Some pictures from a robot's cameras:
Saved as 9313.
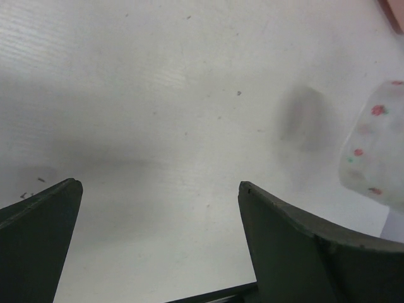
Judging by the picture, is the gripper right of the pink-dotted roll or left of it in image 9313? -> left
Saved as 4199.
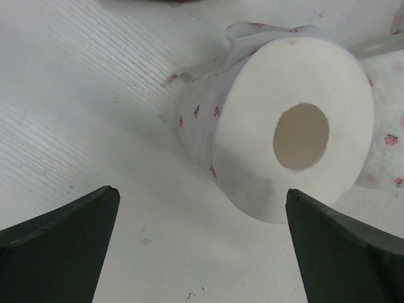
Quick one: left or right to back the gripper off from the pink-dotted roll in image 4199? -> left
